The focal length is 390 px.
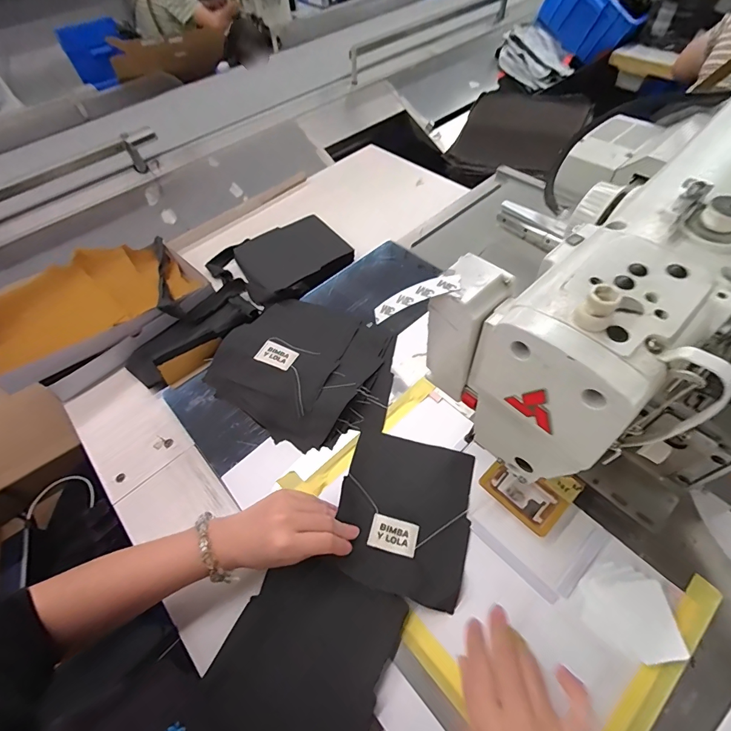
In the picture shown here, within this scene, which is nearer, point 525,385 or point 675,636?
point 525,385

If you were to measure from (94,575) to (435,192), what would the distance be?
32.90 inches

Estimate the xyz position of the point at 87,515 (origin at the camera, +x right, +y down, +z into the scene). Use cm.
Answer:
(-47.6, 25.8, 66.1)

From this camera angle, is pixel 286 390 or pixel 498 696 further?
pixel 286 390

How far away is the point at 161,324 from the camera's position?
1.997 feet

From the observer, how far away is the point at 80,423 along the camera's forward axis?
553 mm

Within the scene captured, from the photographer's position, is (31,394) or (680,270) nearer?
(680,270)

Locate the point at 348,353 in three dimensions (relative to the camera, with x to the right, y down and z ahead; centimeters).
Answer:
(-2.3, -1.7, 54.2)

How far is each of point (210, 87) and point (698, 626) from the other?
164.7 centimetres

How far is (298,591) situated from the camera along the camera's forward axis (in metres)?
0.388

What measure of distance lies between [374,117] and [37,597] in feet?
4.642

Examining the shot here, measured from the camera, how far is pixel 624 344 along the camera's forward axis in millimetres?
220

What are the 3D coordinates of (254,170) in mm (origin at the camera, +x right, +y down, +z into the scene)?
(-306, -539, 1065)

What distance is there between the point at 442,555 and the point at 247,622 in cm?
20.6

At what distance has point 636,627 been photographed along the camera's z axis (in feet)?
1.139

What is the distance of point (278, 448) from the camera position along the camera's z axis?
1.586 feet

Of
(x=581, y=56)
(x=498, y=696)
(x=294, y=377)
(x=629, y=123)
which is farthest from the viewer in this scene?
(x=581, y=56)

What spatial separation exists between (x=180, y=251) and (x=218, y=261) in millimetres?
82

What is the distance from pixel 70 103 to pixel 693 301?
161.5 cm

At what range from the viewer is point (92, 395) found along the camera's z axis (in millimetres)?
577

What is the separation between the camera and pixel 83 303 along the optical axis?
2.052 feet

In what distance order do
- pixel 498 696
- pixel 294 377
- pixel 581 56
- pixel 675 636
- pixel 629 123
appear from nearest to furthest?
pixel 498 696, pixel 675 636, pixel 294 377, pixel 629 123, pixel 581 56

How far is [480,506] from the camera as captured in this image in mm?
424
